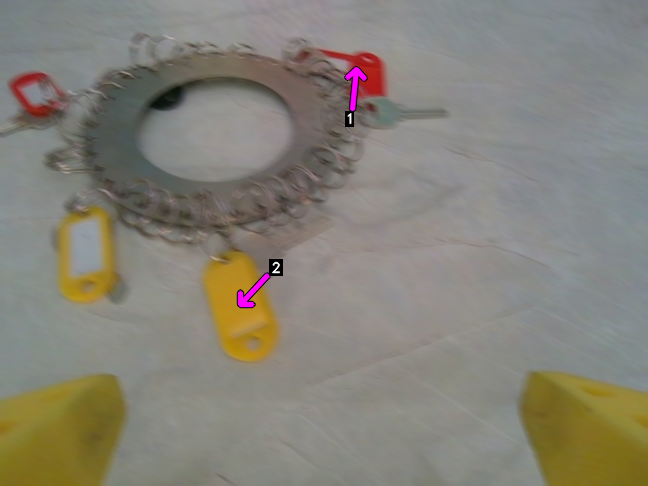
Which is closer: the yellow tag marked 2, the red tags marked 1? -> The yellow tag.
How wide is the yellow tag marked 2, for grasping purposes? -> Roughly 21 millimeters.
